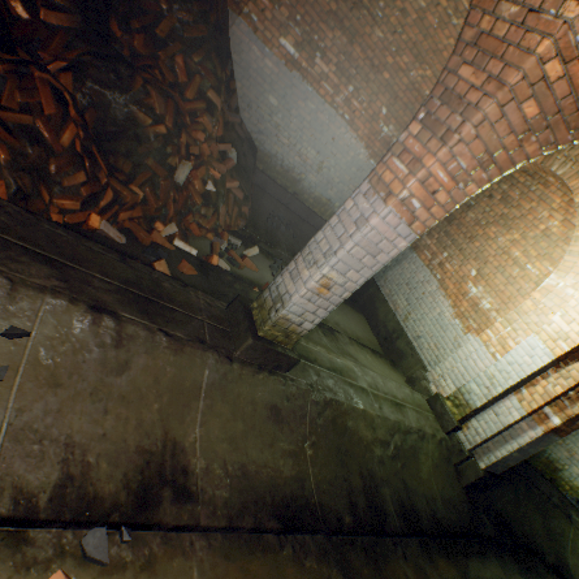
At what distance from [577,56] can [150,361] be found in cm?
335

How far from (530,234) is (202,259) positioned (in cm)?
555

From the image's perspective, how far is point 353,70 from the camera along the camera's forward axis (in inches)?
293

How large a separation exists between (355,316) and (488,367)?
3020 mm

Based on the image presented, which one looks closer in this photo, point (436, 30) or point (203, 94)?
point (203, 94)

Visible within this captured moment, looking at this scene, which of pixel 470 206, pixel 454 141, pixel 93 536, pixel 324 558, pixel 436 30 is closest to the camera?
pixel 93 536

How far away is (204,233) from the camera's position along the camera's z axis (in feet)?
20.3

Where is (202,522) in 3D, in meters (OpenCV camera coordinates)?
(-0.59, 1.59, 2.70)

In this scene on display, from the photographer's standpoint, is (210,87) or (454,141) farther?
(210,87)

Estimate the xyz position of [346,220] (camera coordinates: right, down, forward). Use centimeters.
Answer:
(48, -55, 350)

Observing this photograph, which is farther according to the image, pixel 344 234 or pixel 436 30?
pixel 436 30

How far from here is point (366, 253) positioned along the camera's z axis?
136 inches

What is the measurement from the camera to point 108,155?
14.8 ft

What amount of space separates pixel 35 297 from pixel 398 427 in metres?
4.25

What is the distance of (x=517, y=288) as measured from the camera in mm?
6892

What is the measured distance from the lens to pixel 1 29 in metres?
3.65

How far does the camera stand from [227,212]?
6677 mm

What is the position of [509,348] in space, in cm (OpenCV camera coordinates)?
(334, 90, 612)

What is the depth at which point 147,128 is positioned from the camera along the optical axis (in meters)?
4.72

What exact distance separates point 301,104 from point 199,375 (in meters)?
5.84

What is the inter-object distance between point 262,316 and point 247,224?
3.85 m

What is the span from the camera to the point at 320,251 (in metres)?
3.60

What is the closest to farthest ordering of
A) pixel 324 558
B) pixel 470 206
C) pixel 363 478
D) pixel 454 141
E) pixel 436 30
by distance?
1. pixel 454 141
2. pixel 324 558
3. pixel 363 478
4. pixel 436 30
5. pixel 470 206
